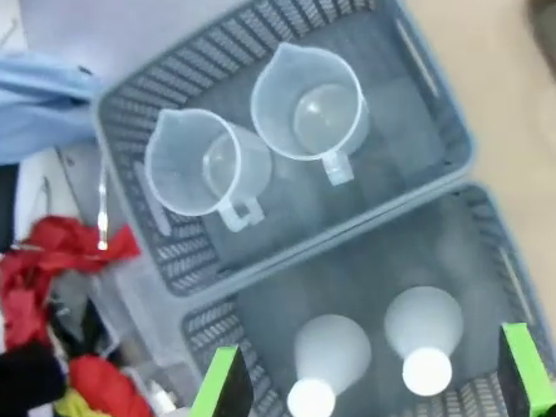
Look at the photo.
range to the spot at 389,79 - 464 mm.
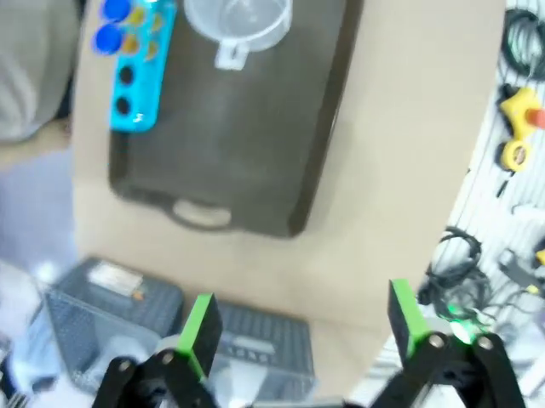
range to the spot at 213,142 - 395 mm.
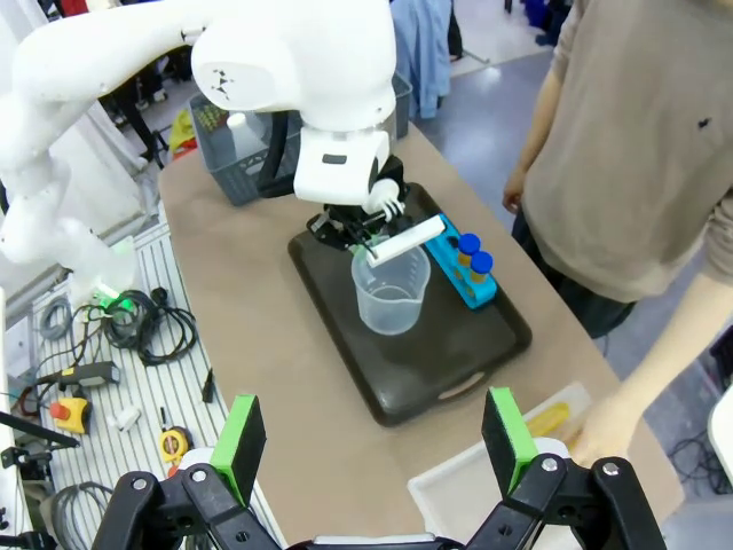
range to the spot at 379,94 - 318 mm.
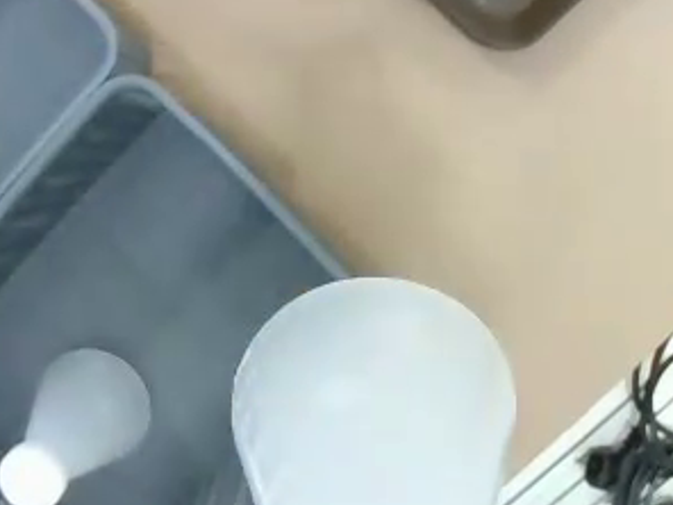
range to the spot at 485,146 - 537 mm.
